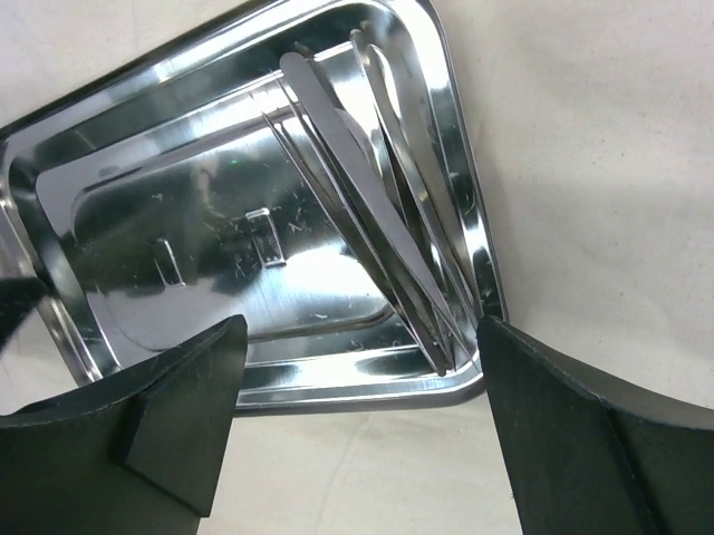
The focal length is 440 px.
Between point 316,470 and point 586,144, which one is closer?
point 586,144

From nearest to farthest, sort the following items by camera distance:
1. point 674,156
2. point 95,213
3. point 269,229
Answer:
point 674,156
point 269,229
point 95,213

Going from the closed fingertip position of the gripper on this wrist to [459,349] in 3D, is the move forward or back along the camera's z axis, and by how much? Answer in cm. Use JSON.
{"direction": "forward", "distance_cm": 2.7}

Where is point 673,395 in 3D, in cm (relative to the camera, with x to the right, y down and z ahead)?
(11.0, 4.3, 15.5)

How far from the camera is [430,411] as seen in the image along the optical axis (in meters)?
0.192

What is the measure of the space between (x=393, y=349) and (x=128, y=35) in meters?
0.168

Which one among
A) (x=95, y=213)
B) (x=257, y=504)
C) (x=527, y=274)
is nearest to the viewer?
(x=527, y=274)

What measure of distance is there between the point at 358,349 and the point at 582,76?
129 mm

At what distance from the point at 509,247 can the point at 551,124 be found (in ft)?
0.142

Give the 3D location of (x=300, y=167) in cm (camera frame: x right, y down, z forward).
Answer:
(-2.5, -4.1, 17.1)

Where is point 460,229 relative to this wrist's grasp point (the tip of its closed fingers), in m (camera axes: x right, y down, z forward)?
(0.035, -0.034, 0.008)

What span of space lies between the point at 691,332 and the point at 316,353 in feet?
0.470

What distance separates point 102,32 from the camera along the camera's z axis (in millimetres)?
180

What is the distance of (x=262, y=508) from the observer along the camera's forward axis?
25.1 centimetres

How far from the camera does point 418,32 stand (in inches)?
5.60

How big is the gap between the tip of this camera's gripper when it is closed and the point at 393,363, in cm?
4.5

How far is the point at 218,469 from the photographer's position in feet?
0.399

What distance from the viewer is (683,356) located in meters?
0.150

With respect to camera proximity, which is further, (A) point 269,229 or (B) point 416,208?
(A) point 269,229

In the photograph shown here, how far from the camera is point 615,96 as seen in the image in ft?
0.432

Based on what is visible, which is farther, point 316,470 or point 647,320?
point 316,470

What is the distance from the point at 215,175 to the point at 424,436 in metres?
0.146

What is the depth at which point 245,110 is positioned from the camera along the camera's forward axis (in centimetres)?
17.1

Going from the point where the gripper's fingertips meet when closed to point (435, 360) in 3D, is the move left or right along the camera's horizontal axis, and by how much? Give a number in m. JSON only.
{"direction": "right", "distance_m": 0.030}

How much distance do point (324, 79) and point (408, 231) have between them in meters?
0.062

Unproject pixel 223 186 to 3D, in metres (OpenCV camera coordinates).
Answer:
(-0.060, -0.037, 0.186)

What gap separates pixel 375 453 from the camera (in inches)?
8.25
